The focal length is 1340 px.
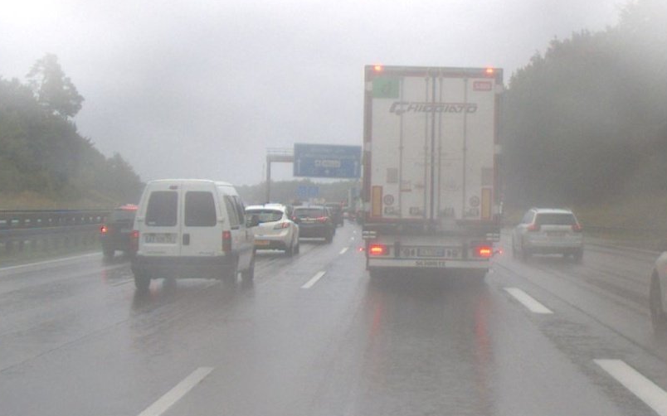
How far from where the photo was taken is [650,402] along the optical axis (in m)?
10.5

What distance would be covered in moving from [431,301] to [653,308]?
12.4 metres

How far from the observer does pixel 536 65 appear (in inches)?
965

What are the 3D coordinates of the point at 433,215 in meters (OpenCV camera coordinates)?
(1.87, 0.14, 24.86)

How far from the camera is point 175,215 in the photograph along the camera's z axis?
23227mm

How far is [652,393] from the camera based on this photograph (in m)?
11.0

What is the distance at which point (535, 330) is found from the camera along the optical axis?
24.6m

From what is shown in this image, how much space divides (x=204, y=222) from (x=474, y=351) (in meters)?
5.56

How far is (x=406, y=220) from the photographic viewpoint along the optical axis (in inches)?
979

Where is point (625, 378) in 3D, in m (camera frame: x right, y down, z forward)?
(2.60, 1.45, 11.77)

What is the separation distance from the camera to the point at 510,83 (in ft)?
80.9

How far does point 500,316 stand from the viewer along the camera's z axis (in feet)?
80.9

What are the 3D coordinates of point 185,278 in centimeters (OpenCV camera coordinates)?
(-256, 116, 2370)

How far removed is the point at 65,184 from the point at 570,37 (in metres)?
9.39

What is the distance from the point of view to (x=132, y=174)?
76.2ft
